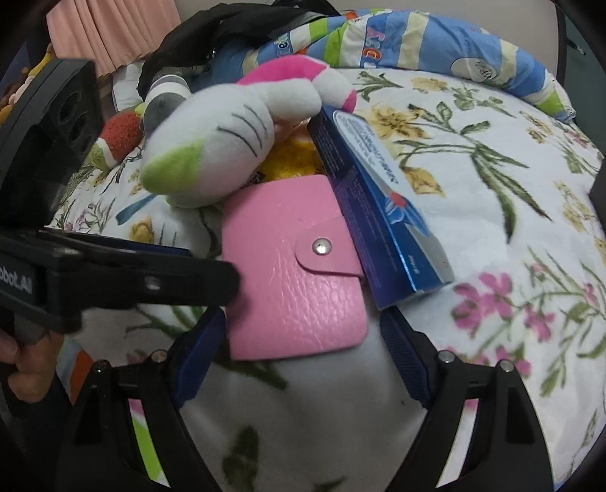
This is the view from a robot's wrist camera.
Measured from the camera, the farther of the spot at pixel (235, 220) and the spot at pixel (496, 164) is the spot at pixel (496, 164).
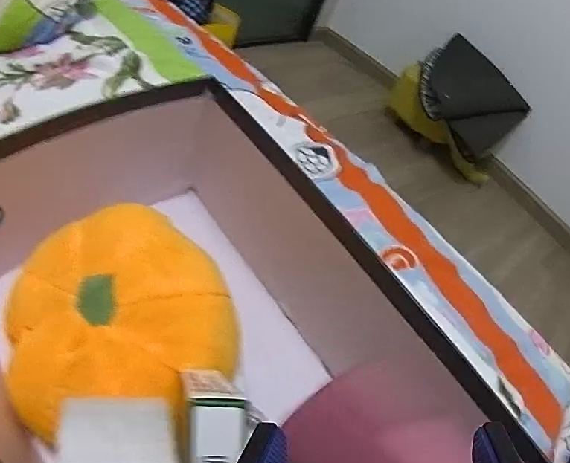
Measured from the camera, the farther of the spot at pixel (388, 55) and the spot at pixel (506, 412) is the spot at pixel (388, 55).
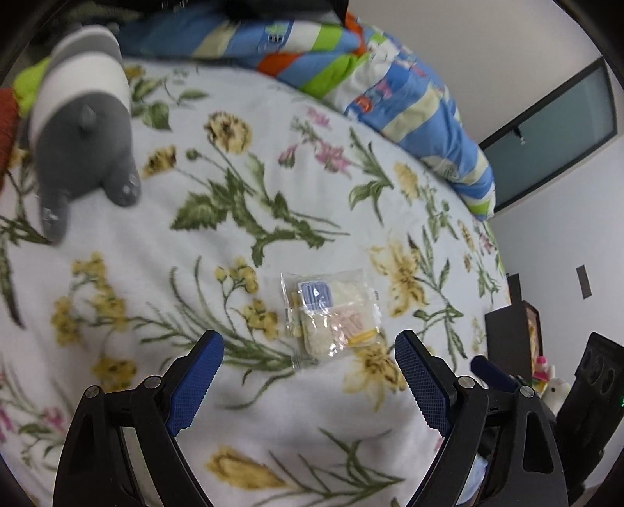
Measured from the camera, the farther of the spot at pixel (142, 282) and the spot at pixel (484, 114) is the spot at pixel (484, 114).
